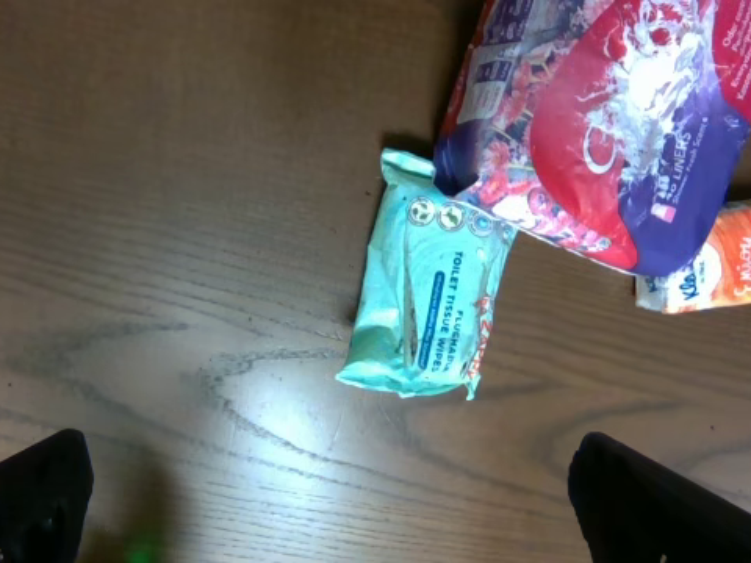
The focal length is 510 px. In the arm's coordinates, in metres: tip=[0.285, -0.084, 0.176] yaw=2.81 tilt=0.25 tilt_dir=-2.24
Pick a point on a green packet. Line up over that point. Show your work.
Green packet: at (440, 244)
Spot straight below the gripper: (297, 268)
Error right in the image ~ 0.068 m
Error up in the image ~ 0.018 m
Image right, in the arm's axes = (cos(yaw), sin(yaw)) = (cos(2.81), sin(2.81)) = (-0.946, 0.326)
Image up, in the arm's axes = (-sin(yaw), cos(yaw)) = (-0.326, -0.946)
Move = error right * image right + error up * image up = 0.068 * (-0.946, 0.326) + 0.018 * (-0.326, -0.946) = (-0.070, 0.005) m
Target = tip + move = (0.285, -0.084) + (-0.070, 0.005) = (0.215, -0.079) m
Distance to move = sqrt((-0.070)**2 + 0.005**2) = 0.070 m
Lined up before moving (within 0.02 m)? 0.070 >= 0.02, so no
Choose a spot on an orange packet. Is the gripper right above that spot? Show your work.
Orange packet: at (739, 272)
Spot straight below the gripper: (297, 268)
Error right in the image ~ 0.227 m
Error up in the image ~ 0.004 m
Image right, in the arm's axes = (cos(yaw), sin(yaw)) = (cos(2.81), sin(2.81)) = (-0.946, 0.326)
Image up, in the arm's axes = (-sin(yaw), cos(yaw)) = (-0.326, -0.946)
Move = error right * image right + error up * image up = 0.227 * (-0.946, 0.326) + 0.004 * (-0.326, -0.946) = (-0.216, 0.070) m
Target = tip + move = (0.285, -0.084) + (-0.216, 0.070) = (0.069, -0.014) m
Distance to move = sqrt((-0.216)**2 + 0.070**2) = 0.227 m
Lined up (within 0.02 m)? 0.227 >= 0.02, so no
